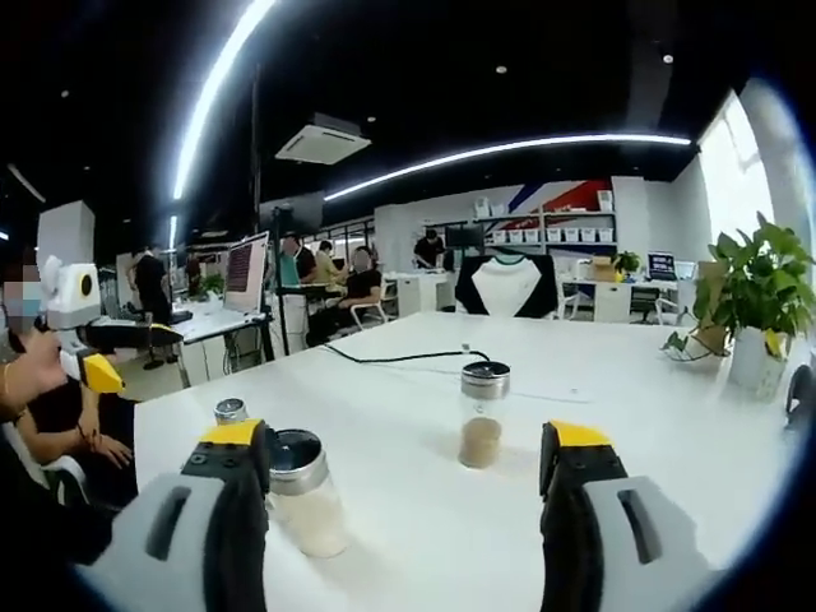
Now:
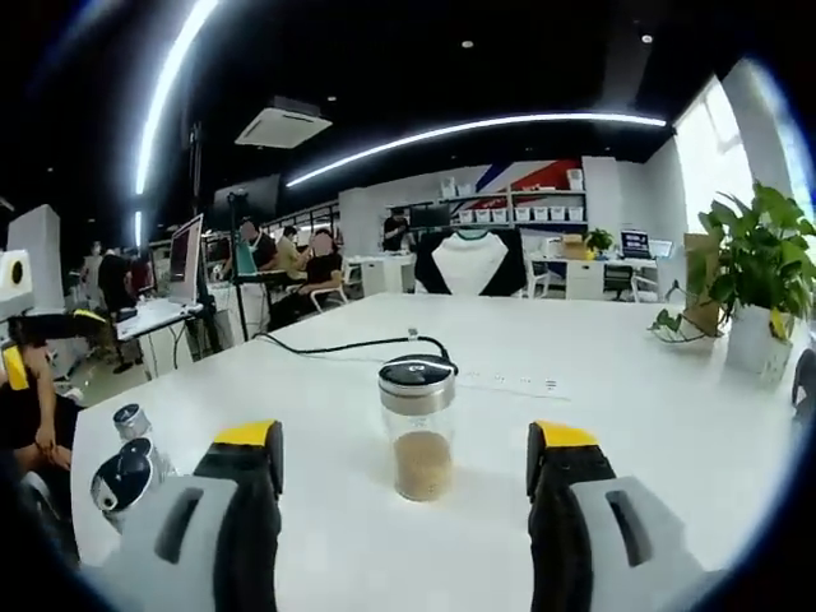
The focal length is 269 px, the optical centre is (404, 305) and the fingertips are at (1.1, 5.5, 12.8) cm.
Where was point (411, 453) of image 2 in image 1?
[477, 429]
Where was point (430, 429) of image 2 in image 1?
[486, 415]
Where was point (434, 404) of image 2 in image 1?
[496, 393]
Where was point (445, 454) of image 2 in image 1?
[498, 432]
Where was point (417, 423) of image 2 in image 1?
[478, 411]
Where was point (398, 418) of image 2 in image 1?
[470, 403]
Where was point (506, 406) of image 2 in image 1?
[534, 408]
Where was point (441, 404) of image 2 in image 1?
[500, 394]
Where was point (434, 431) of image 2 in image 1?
[489, 417]
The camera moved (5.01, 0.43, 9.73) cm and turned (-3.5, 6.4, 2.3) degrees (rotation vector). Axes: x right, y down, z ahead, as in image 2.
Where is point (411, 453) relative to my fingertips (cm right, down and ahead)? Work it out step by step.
In image 1: (477, 429)
Lens distortion: noticeable, but triangulation still works here
With the camera's turn undone = (477, 429) rotated by (3.5, -6.4, -2.3) degrees = (448, 405)
Parallax in y = 405 − 453 = -48 px
Pixels from centre = 405 − 305 = 100 px
Depth = (focal length × move down − pixels from centre × move ahead) / parallax = (269 × 0.43 − 100 × 9.73) / (-48) = (115.67 − 973) / (-48) = -857.33 / (-48) = 17.9 cm
Right of the camera ≈ 0.5 cm
Down from the camera ≈ 11.0 cm
From the fingertips = (right, down, depth) − fingertips = (0.5, 11.0, 17.9) − (1.1, 5.5, 12.8) = (-0.6, 5.5, 5.1) cm
Between the fingers? no
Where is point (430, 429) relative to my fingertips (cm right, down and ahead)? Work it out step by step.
In image 1: (486, 415)
Lens distortion: too large to triangulate
Depth by eye ≈ 17.3 cm
Right of the camera ≈ 1.8 cm
Down from the camera ≈ 8.6 cm
From the fingertips = (right, down, depth) − fingertips = (1.8, 8.6, 17.3) − (1.1, 5.5, 12.8) = (0.7, 3.1, 4.5) cm
Between the fingers? no
